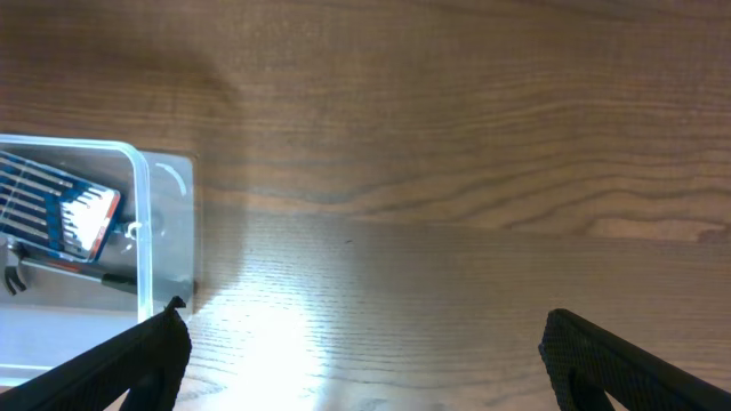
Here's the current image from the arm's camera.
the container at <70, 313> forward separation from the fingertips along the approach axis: 22 centimetres
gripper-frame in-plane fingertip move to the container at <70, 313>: 30 centimetres left, 19 centimetres down
